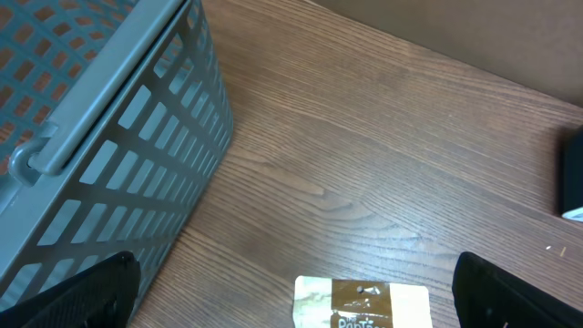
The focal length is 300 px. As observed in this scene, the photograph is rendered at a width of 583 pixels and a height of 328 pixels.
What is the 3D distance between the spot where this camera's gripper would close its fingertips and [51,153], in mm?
106

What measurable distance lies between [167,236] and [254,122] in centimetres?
18.7

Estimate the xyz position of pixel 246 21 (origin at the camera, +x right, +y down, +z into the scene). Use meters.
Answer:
(-0.073, -0.224, 0.459)

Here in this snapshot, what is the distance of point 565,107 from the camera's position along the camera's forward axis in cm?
40.1

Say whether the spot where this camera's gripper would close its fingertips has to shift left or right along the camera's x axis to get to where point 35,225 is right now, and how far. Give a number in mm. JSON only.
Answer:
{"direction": "left", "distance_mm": 107}

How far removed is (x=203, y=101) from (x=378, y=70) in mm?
275

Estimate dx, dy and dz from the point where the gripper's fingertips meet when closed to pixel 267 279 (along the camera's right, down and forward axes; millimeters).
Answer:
(-31, 107, 268)

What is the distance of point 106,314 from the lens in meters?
0.08

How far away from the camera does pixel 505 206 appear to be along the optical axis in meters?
0.37

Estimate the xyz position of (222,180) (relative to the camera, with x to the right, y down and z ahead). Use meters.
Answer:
(-0.094, 0.021, 0.396)

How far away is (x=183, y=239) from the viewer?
379mm

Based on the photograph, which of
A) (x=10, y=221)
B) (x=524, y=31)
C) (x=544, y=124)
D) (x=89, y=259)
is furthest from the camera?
(x=544, y=124)

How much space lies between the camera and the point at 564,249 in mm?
357

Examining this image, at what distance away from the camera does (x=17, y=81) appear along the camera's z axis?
0.33 meters

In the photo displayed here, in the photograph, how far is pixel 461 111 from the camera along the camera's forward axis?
1.334 feet

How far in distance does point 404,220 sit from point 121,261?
0.35 metres

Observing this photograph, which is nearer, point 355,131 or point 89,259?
point 89,259

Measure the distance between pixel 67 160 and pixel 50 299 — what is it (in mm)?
85

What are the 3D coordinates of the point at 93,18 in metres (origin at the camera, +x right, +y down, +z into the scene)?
(-0.245, -0.179, 0.359)

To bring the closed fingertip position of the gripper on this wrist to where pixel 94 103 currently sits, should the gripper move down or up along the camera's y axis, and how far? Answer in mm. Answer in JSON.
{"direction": "up", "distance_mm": 60}

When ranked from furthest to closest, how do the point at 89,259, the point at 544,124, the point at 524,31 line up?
the point at 544,124 > the point at 524,31 > the point at 89,259

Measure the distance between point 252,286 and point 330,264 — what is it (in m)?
0.10

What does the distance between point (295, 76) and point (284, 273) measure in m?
0.27

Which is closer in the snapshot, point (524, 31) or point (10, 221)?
point (10, 221)

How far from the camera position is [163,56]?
0.18 meters

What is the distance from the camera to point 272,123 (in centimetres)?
41.5

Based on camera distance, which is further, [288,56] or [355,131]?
[288,56]
